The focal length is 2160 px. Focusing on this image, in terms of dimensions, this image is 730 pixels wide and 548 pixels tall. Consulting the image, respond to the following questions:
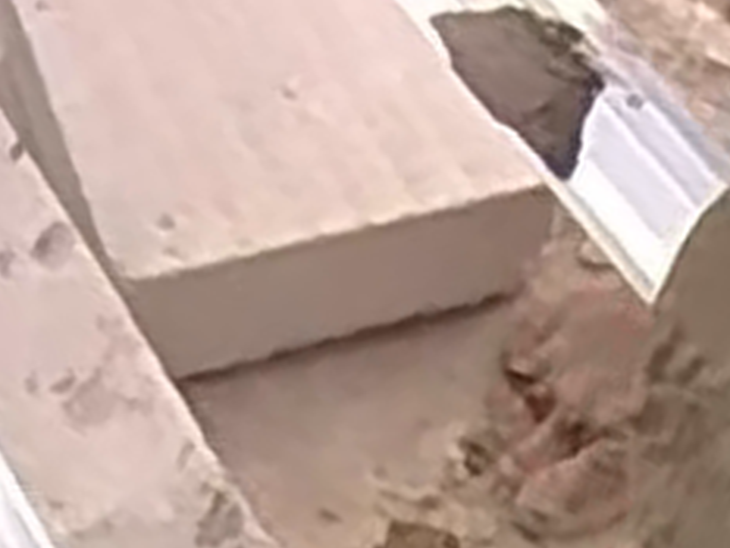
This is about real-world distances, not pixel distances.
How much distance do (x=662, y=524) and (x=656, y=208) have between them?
156 millimetres

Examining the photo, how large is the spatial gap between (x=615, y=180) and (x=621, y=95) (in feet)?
0.07

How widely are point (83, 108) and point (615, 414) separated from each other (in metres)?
0.28

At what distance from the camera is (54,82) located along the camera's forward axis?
0.99 metres

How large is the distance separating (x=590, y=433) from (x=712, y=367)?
1.787 ft

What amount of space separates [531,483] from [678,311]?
0.55 metres

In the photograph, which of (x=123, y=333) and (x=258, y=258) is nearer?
(x=123, y=333)

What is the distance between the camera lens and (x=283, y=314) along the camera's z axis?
980mm

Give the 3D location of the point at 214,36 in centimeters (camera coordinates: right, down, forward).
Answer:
(-7.0, -11.1, 100.8)

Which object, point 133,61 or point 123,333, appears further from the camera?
point 133,61

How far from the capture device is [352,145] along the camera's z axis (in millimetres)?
964

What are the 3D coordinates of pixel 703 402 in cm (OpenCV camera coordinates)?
(6.2, 2.4, 39.8)

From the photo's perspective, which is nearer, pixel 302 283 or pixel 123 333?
pixel 123 333

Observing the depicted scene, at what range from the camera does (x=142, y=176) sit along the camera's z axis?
0.96 meters

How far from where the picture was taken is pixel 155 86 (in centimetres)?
99.0

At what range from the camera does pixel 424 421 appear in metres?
0.99

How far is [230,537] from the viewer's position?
0.66 metres

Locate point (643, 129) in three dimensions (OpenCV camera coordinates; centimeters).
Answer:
(6.8, -3.5, 53.0)

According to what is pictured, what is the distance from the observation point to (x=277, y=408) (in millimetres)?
981

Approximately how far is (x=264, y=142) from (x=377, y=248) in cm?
7.1

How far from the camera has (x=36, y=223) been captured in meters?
0.76
